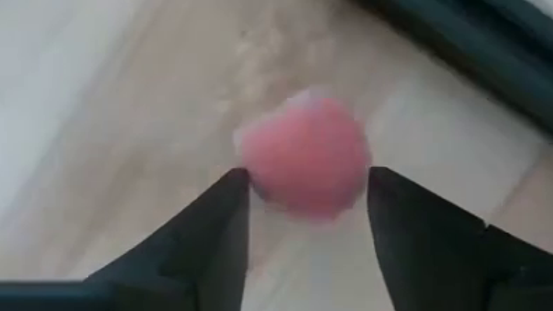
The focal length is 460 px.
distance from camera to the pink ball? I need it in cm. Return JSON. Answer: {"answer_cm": 12.5}
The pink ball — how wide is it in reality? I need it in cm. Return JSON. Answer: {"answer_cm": 3.4}
